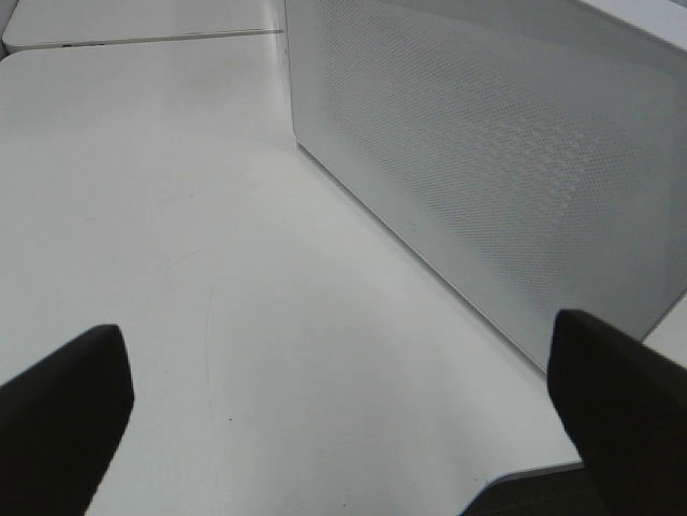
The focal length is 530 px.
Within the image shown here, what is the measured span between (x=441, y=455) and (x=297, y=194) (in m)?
0.264

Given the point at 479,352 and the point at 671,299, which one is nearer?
the point at 671,299

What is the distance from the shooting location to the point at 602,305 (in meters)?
0.301

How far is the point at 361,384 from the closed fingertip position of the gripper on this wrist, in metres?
0.278

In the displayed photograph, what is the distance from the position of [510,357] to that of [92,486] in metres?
0.349

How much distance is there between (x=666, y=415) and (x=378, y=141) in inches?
13.69

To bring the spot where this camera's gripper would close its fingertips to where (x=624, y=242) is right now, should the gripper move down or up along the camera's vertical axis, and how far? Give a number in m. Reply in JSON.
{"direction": "up", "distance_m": 0.028}

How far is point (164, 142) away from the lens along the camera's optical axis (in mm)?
555

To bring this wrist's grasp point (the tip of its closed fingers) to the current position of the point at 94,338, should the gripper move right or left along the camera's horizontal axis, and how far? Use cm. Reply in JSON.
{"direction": "left", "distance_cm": 5.0}

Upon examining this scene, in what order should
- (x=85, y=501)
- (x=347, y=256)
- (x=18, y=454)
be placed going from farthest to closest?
1. (x=347, y=256)
2. (x=85, y=501)
3. (x=18, y=454)

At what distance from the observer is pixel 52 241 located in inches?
18.47

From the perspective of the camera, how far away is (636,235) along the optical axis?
262mm

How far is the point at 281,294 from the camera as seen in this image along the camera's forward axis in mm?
437

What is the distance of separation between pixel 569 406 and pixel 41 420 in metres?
0.102

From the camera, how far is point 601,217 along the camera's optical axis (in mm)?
274

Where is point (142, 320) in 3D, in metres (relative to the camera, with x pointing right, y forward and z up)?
(-0.157, 0.419, -0.068)

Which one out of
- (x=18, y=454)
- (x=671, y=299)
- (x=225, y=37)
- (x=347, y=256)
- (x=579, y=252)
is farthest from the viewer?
(x=225, y=37)

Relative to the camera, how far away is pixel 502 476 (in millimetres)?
349

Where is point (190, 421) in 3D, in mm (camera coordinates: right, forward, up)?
(-104, 369, -130)

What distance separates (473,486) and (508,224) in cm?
17.0

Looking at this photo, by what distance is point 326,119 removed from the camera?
0.472 meters

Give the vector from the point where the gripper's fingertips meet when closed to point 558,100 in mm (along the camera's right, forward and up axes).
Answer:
(107, 142, 98)

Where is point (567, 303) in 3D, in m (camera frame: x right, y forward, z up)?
(0.138, 0.326, -0.042)

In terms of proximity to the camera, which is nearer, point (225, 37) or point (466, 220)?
point (466, 220)

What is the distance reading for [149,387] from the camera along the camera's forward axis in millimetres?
385

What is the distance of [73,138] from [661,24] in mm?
533

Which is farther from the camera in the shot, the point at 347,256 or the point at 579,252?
the point at 347,256
